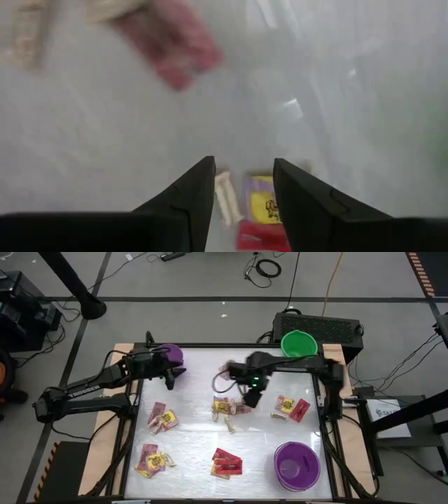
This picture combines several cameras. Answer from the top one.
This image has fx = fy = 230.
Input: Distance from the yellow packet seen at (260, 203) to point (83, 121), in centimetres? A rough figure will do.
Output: 20 cm.
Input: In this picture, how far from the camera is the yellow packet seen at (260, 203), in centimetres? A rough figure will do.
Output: 26 cm.
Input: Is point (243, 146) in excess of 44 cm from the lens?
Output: No.
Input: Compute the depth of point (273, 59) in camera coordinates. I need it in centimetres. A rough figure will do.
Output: 19 cm.
